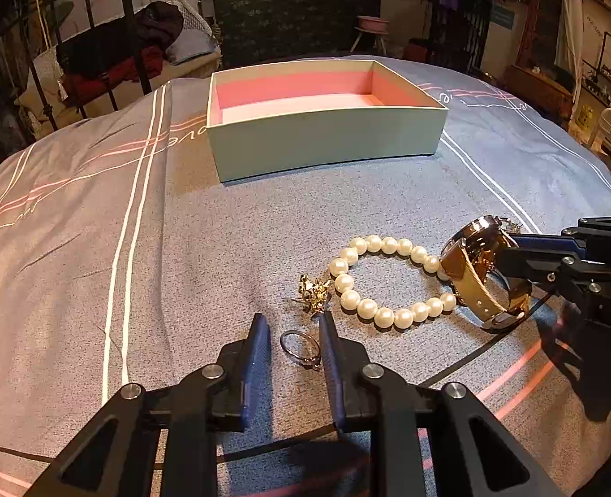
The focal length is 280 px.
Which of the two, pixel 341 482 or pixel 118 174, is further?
pixel 118 174

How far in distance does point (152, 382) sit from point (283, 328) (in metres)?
0.07

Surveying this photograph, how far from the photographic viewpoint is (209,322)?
0.13 m

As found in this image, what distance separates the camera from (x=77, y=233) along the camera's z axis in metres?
0.18

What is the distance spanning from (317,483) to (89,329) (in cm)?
15.2

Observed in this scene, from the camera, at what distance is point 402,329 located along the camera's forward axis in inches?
4.95

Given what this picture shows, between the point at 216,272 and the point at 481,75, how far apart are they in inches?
104.87

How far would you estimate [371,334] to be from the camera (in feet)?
0.41

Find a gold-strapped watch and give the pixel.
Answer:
(479, 274)

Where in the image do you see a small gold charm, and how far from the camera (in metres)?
(315, 293), 0.128 metres

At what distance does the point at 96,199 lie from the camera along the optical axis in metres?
0.21

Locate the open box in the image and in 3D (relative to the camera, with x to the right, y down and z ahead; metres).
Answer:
[320,145], at (0.012, -0.079, 0.200)

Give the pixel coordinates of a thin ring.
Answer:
(301, 349)

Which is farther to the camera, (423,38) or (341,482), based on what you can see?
(423,38)

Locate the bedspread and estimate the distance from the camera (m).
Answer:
[70,239], 0.175 m

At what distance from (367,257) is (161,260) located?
5.10 inches

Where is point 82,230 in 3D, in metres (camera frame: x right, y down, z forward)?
(-0.194, -0.016, 0.182)

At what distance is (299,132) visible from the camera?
187mm

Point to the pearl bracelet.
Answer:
(389, 279)

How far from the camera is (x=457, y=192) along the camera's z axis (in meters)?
0.20

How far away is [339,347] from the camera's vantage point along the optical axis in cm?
9.0

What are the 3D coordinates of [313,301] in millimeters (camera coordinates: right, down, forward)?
(4, 25, 128)
